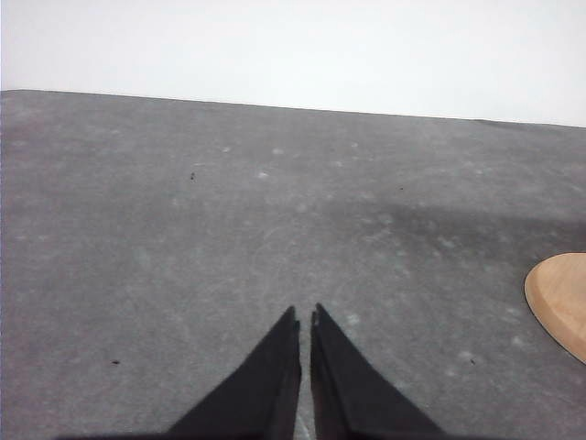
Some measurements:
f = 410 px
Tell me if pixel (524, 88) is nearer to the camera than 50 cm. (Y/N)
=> N.
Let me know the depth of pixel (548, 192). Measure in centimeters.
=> Looks like 51.3 cm.
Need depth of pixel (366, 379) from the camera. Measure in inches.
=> That's 3.3 in.
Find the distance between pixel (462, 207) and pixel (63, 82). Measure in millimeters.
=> Estimated: 638 mm.
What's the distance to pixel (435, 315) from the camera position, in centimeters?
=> The depth is 30.7 cm.
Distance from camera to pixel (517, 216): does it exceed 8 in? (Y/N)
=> Y.
